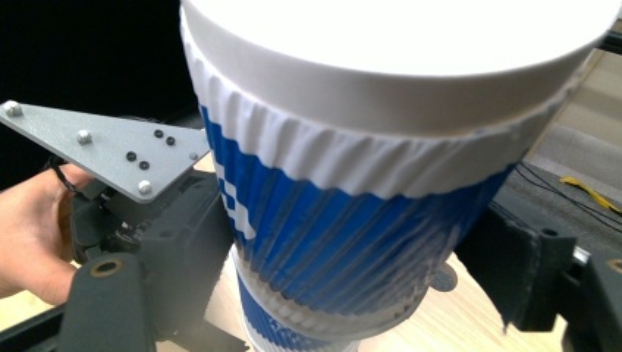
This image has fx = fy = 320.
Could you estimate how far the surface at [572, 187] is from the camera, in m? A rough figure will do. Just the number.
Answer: 1.38
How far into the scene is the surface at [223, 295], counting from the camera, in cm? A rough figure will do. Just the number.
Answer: 45
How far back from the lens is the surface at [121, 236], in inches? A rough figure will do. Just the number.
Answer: 7
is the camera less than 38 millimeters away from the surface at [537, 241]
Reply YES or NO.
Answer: NO
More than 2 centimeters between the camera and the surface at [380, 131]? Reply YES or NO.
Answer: YES
